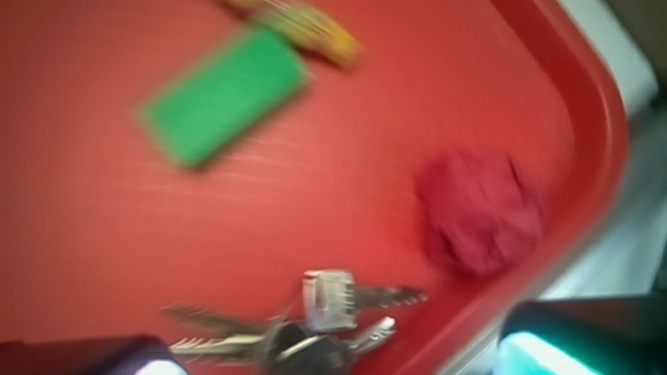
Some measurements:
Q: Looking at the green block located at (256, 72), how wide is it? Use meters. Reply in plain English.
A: The real width of the green block located at (256, 72) is roughly 0.032 m.
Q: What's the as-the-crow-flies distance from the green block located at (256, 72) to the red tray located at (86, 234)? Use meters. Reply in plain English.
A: The direct distance between the green block located at (256, 72) and the red tray located at (86, 234) works out to 0.097 m.
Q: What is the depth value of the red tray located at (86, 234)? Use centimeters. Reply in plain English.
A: The red tray located at (86, 234) is at a depth of 16.9 cm.
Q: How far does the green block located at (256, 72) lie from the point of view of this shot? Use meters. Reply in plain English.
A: The green block located at (256, 72) has a depth from the camera of 0.173 m.
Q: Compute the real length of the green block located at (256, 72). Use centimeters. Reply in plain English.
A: Measured end to end, the green block located at (256, 72) is approximately 6.7 cm.
